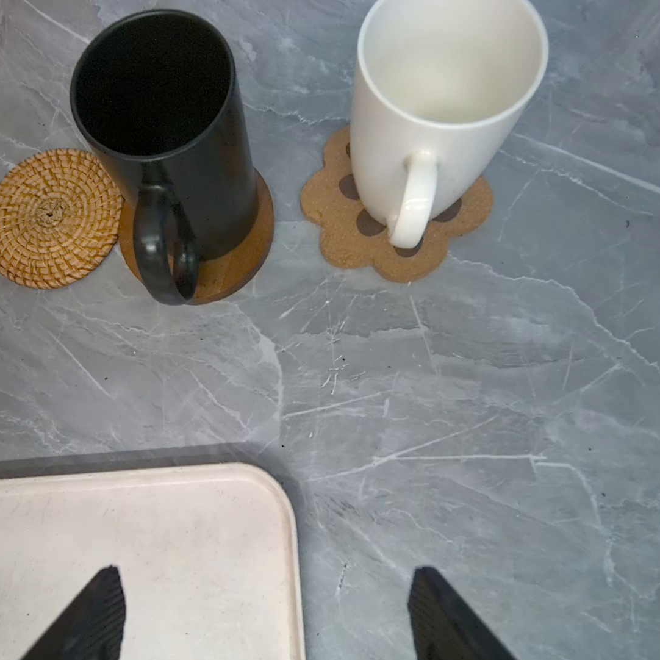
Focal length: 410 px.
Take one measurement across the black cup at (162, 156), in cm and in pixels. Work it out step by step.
True size ~ 7.0 cm
Edge pixels: (112, 177), (244, 123)
Size in the image = sqrt((244 - 112)**2 + (177 - 123)**2) = 143 px
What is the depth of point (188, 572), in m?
0.24
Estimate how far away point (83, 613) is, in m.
0.08
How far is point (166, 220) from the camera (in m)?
0.20
